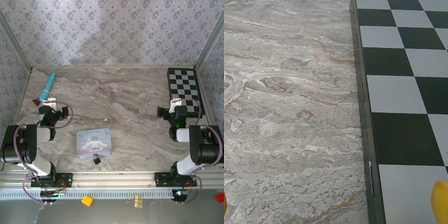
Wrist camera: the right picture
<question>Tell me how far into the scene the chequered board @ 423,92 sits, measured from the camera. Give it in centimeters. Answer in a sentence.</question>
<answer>The camera sees the chequered board @ 423,92 at a depth of 17cm.</answer>
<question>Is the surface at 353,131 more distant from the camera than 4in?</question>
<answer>Yes.</answer>
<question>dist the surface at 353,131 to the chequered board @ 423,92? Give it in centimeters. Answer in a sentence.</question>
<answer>Between the surface at 353,131 and the chequered board @ 423,92, the distance is 7cm.</answer>
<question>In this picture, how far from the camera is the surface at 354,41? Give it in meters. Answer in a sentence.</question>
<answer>The surface at 354,41 has a depth from the camera of 0.25m.</answer>
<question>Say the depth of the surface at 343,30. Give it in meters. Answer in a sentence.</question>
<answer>From the lens, the surface at 343,30 is about 0.30m away.</answer>
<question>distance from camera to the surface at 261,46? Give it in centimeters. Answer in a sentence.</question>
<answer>Along the camera's viewing axis, the surface at 261,46 is 26cm out.</answer>
